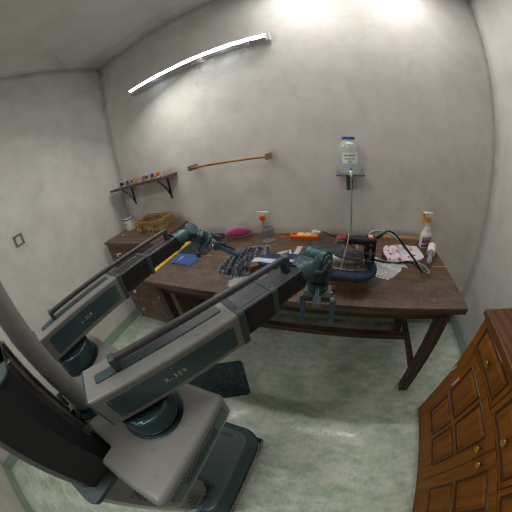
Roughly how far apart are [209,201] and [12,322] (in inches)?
59.71

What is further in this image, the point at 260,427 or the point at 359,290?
the point at 260,427

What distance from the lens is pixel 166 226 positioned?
1.640 meters

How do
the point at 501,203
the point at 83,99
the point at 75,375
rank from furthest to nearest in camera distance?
the point at 83,99 → the point at 501,203 → the point at 75,375

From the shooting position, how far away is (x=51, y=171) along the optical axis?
3.781ft

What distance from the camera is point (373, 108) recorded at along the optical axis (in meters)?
0.952

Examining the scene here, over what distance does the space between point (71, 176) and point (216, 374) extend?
6.481 ft

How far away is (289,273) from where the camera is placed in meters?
0.510

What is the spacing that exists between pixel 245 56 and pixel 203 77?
32.4 centimetres

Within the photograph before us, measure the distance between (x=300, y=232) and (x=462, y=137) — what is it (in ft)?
4.239

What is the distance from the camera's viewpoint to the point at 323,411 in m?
1.099

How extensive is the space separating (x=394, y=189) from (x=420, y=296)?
0.694 metres

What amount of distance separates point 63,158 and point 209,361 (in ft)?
6.500

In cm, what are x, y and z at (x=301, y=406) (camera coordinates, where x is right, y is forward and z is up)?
(28.3, 116.1, -93.7)

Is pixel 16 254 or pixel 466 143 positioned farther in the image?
pixel 16 254

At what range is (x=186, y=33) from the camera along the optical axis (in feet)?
3.193

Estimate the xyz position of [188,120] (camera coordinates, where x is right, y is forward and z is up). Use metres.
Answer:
(-0.480, 1.345, 0.963)

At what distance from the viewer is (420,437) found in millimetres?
725

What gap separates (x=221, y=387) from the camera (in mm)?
1361

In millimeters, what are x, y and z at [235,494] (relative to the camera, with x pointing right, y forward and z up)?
(-93, 598, -1080)

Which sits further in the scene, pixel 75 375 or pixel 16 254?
pixel 16 254

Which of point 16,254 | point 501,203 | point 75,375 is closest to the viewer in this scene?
point 75,375

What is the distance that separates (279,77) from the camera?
1031mm
